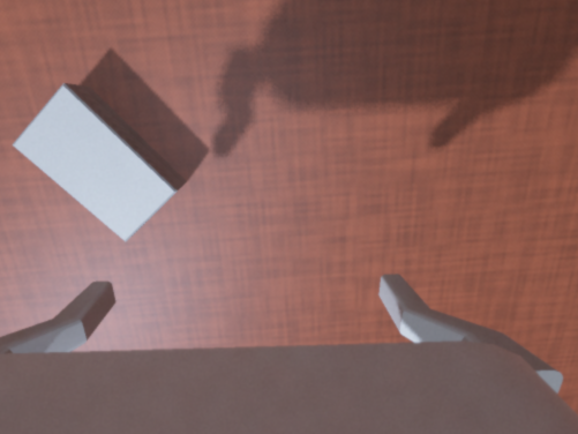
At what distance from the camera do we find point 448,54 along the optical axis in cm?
18.5

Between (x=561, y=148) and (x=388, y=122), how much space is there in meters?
0.102

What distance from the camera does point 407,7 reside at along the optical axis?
178 millimetres

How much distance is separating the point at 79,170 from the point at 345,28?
0.147 metres

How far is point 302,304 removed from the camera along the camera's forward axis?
0.726ft

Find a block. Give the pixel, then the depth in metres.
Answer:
(99, 159), 0.162 metres

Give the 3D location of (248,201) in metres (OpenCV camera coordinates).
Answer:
(-0.023, -0.008, 0.199)

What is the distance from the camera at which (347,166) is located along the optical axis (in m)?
0.198

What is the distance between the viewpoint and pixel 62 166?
16.2cm

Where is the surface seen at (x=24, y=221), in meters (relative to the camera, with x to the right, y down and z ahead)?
(-0.152, 0.003, 0.193)

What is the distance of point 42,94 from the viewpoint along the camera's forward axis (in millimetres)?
176

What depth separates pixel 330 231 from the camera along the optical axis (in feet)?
0.683

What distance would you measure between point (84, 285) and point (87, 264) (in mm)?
15

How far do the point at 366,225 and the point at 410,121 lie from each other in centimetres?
6.2

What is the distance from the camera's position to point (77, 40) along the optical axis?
170 millimetres
